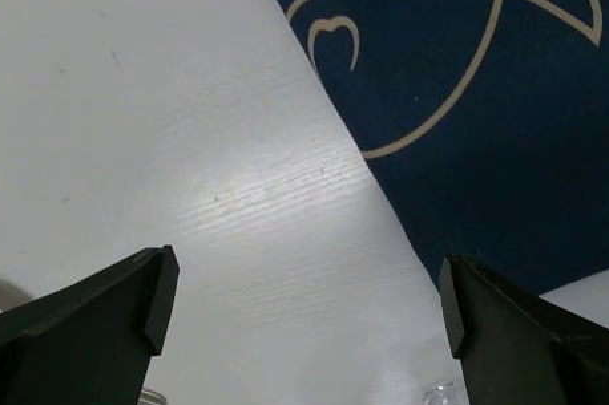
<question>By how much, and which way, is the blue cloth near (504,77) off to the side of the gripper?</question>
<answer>Right: 11 cm</answer>
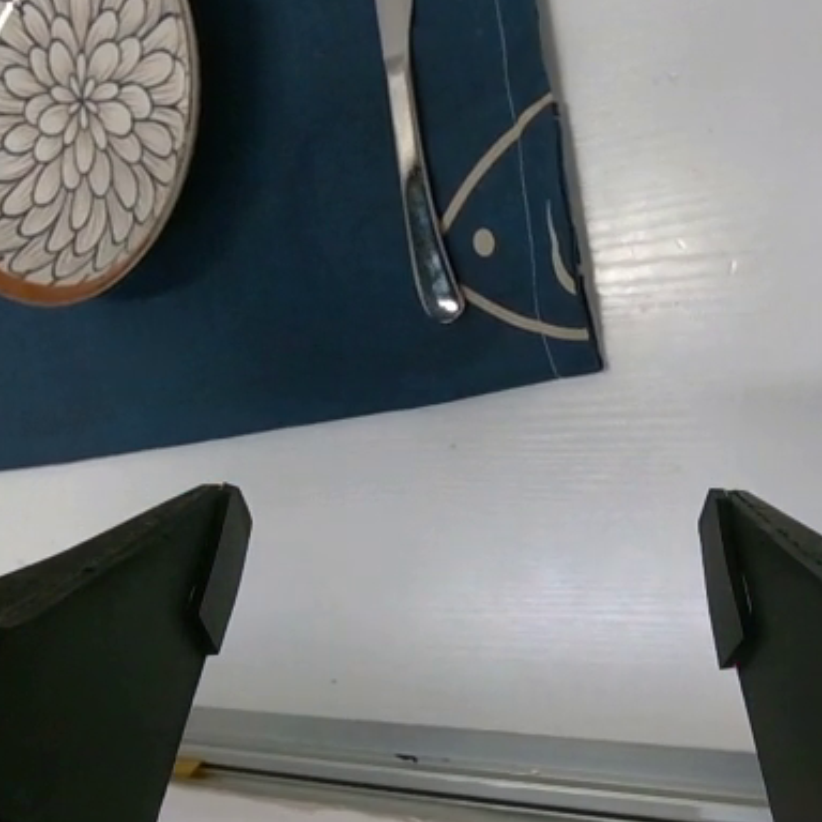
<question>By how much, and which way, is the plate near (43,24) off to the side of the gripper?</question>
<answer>Left: 23 cm</answer>
